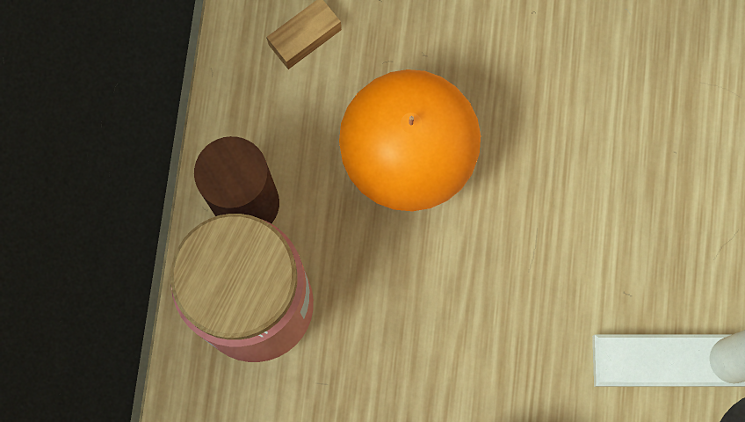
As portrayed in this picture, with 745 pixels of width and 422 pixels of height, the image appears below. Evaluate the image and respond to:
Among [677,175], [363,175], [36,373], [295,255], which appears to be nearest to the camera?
[295,255]

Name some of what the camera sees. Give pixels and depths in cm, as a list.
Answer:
- cylinder [236, 179]: 68.9 cm
- block [304, 32]: 77.6 cm

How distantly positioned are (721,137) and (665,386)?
0.159 metres

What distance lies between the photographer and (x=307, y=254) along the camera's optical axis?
763 mm

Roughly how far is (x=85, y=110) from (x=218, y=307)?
1.989 ft

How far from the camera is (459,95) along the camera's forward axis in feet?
2.369

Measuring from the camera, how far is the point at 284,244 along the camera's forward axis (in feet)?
2.108

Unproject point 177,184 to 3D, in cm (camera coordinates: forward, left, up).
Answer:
(77.3, 12.0, 1.6)

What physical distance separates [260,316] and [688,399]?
0.894 ft

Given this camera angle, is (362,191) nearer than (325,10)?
Yes

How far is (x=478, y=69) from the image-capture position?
2.579 ft

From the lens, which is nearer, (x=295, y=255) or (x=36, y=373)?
(x=295, y=255)

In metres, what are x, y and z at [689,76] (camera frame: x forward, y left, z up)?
(0.784, -0.197, 0.084)

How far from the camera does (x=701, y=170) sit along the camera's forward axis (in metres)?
0.772

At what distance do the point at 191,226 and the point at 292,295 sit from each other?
14.7 cm

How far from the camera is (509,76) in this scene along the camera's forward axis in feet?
2.575

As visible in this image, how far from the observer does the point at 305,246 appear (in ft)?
2.507

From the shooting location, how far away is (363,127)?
0.708 metres
